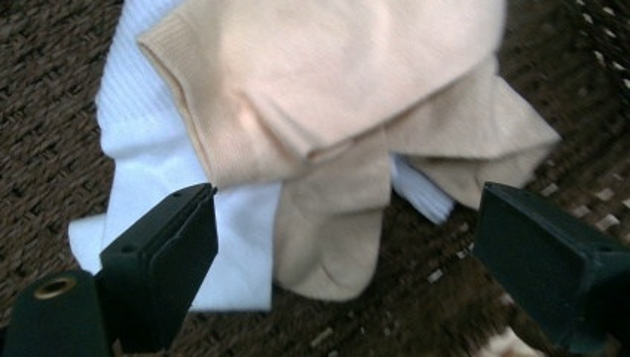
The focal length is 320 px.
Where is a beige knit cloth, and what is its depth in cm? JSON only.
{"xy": [324, 85], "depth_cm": 13.1}
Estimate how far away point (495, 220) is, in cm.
8.7
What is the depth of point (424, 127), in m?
0.15
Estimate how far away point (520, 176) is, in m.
0.17
